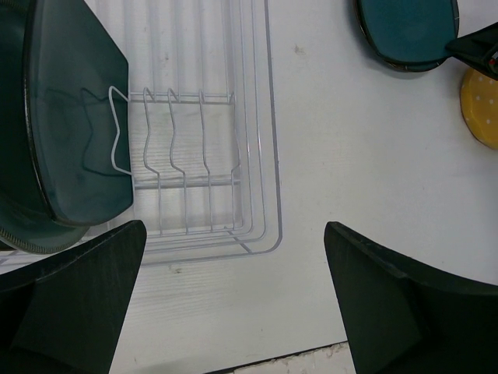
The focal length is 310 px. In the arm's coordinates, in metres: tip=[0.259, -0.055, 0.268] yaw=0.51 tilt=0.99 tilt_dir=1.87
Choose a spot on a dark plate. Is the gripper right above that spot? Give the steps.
Dark plate: at (73, 61)
Where the gripper would land: (180, 219)
Error right in the image ≈ -0.099 m
Error up in the image ≈ 0.120 m
Image right, in the arm's axes = (cos(yaw), sin(yaw)) = (cos(0.51), sin(0.51)) = (0.873, 0.488)
Image up, in the arm's axes = (-sin(yaw), cos(yaw)) = (-0.488, 0.873)
Move = error right * image right + error up * image up = -0.099 * (0.873, 0.488) + 0.120 * (-0.488, 0.873) = (-0.145, 0.056) m
Goal = tip + move = (0.259, -0.055) + (-0.145, 0.056) = (0.114, 0.001) m
Length of the move = sqrt((-0.145)^2 + 0.056^2) = 0.155 m
Lined up (within 0.02 m)? 0.155 >= 0.02, so no
